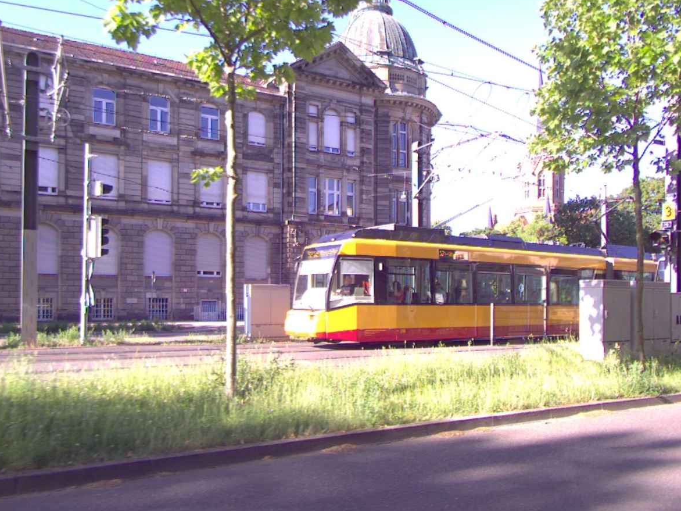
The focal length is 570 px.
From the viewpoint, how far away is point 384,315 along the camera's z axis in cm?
1615

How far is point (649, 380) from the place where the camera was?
28.5 feet

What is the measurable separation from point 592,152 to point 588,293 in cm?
277

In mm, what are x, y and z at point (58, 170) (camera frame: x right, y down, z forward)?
(-16951, -4971, 33300)

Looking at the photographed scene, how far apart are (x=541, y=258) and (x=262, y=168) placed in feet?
81.8

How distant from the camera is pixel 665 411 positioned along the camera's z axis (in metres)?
7.46

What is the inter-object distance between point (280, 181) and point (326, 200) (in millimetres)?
8025

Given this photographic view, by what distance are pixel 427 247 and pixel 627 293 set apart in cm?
572

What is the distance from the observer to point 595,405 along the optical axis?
7.70 meters

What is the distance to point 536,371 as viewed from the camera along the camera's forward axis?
8.65m

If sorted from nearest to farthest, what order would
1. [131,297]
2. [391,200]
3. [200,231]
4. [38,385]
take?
[38,385] < [131,297] < [200,231] < [391,200]

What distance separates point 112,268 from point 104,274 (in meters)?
0.62

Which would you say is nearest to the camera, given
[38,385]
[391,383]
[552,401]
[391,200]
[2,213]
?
[38,385]

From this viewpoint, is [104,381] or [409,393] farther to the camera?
[409,393]

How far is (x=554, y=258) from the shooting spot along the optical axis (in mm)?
20737

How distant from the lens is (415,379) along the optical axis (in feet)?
27.7

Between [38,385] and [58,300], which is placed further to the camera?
[58,300]

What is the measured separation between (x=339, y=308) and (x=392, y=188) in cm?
3339

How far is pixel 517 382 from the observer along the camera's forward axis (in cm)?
786

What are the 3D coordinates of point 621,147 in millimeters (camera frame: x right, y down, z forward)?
(5286, -1944, 11547)

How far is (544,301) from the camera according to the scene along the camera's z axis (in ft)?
66.3

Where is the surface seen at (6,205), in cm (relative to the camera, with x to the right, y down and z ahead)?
(-1919, -281, 3142)

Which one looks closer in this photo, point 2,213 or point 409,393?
point 409,393
